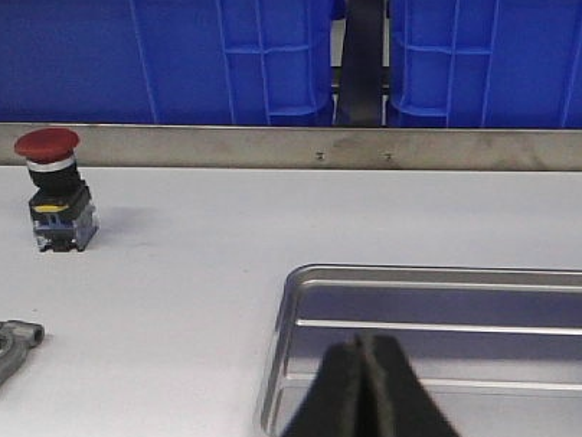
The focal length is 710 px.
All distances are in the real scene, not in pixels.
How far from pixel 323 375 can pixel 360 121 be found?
1.614ft

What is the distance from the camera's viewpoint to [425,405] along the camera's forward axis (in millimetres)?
90

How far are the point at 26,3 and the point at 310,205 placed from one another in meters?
0.258

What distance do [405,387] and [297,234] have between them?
1.328 feet

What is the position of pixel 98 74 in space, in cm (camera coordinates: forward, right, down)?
(57.5, -15.1, -11.4)

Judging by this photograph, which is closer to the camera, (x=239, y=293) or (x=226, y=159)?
(x=239, y=293)

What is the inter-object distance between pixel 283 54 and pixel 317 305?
8.49 inches

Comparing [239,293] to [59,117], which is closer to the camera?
[239,293]

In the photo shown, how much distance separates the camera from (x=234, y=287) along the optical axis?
44.7 centimetres

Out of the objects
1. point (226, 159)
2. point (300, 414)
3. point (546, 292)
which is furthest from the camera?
point (226, 159)

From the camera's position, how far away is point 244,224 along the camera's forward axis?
0.515 meters

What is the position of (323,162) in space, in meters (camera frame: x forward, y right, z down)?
(0.583, 0.027, -0.046)

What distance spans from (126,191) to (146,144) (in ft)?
0.159

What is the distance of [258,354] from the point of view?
1.286 ft

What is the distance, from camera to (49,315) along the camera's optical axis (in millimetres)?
434

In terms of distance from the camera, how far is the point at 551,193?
1.736ft

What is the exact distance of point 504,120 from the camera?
1.822 ft

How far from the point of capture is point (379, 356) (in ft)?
0.345

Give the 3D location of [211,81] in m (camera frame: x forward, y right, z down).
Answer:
(0.566, -0.063, -0.108)

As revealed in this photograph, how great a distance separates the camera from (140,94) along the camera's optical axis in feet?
1.907

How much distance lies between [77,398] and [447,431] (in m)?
0.320

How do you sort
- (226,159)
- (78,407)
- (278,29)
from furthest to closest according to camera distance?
(226,159)
(278,29)
(78,407)

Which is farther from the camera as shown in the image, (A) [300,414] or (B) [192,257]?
(B) [192,257]
